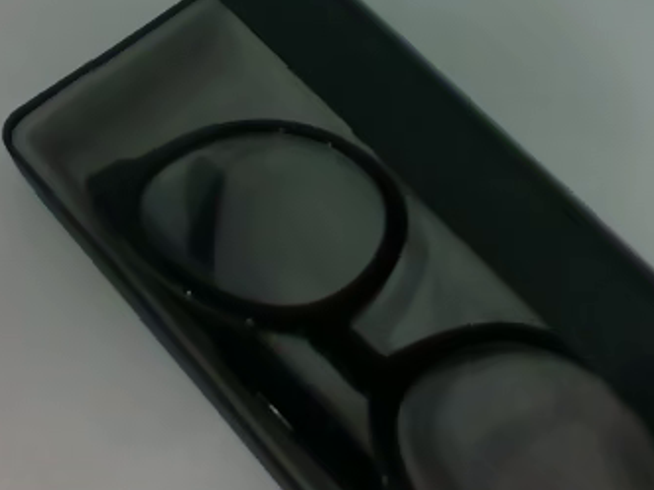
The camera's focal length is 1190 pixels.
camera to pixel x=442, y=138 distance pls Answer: 19.6 centimetres from the camera.
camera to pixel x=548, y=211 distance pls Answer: 19.0 centimetres from the camera.
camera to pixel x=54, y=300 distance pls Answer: 26.3 centimetres from the camera.
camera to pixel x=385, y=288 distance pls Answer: 26.0 centimetres from the camera.
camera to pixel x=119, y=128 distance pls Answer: 27.8 centimetres from the camera.
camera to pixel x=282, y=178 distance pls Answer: 27.2 centimetres from the camera.
